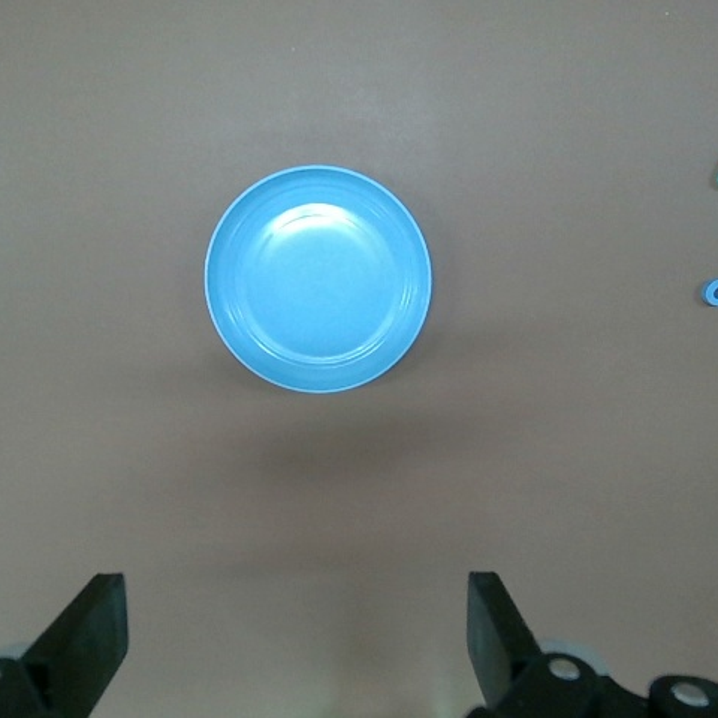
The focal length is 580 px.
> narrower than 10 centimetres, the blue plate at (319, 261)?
No
